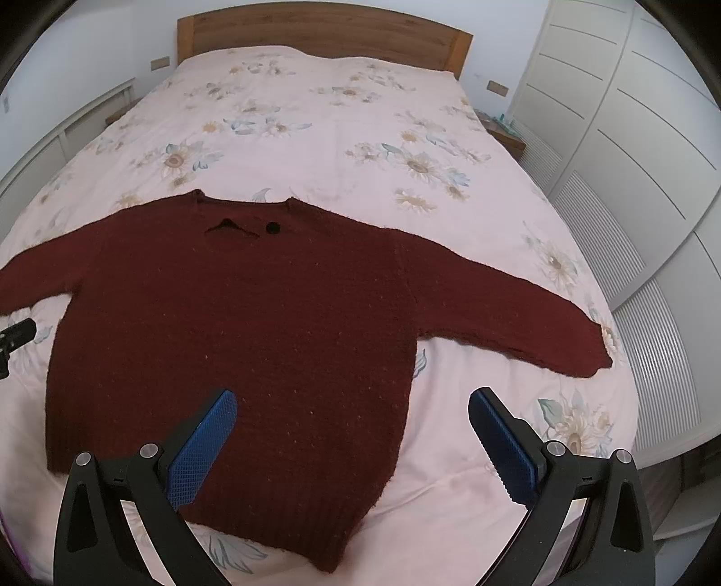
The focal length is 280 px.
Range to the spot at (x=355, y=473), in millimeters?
Depth: 231 millimeters.
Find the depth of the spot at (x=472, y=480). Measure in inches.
Looks like 9.7 inches.
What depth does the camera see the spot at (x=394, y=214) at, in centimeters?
I'd say 44.9 centimeters.
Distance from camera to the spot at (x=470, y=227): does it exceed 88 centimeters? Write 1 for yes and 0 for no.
0
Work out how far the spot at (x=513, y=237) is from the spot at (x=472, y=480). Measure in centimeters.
Around 45.8 centimeters, point to point.
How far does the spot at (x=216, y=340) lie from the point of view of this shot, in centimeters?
Depth: 28.1 centimeters.
